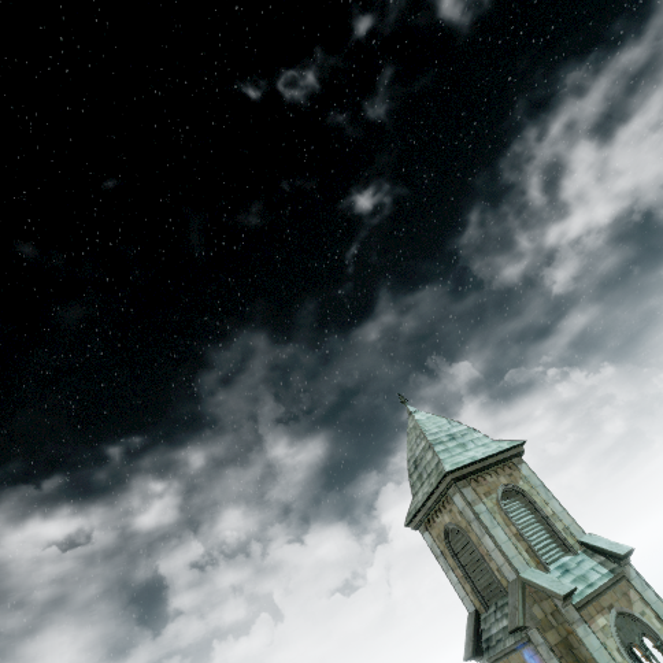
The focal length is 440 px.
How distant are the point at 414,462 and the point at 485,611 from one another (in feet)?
24.8

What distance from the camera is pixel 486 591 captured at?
69.3 ft

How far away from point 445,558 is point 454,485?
176 inches

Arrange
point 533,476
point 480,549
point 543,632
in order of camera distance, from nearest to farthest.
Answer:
point 543,632 → point 480,549 → point 533,476

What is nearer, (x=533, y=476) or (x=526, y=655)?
(x=526, y=655)

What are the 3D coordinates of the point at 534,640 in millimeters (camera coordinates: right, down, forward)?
(8093, 12690, 18021)

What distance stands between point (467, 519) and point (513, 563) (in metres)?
2.53

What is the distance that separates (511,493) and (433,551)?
5.43 meters

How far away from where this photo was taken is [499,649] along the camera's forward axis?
63.7 feet

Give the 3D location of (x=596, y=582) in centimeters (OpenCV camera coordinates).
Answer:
(1098, 1084, 1883)

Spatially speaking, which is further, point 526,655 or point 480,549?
point 480,549

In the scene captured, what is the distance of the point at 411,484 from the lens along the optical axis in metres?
26.0

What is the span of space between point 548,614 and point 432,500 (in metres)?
6.53

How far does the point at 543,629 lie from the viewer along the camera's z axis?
17.9m

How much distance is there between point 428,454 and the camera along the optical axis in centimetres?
2443

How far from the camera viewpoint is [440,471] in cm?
2255

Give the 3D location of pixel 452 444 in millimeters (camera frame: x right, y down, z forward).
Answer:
(6662, 6772, 24419)

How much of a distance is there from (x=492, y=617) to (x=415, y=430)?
9.29 m

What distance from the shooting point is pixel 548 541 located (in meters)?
20.8

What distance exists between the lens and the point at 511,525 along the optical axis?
2092cm

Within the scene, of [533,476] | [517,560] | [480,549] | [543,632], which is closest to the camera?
[543,632]

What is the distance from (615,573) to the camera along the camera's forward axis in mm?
19305

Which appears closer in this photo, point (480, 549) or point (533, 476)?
point (480, 549)
